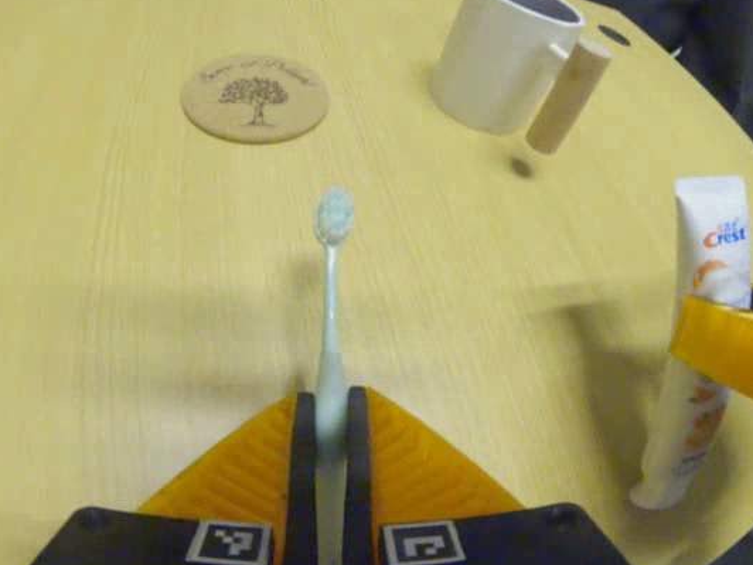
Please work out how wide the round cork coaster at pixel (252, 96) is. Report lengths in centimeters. 9.0cm
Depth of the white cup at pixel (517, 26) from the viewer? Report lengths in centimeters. 22.8cm
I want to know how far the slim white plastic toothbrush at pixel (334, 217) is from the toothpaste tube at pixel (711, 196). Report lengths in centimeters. 16.6cm
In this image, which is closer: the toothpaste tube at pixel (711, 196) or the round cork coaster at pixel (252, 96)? the toothpaste tube
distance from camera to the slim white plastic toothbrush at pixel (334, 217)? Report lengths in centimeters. 15.4cm
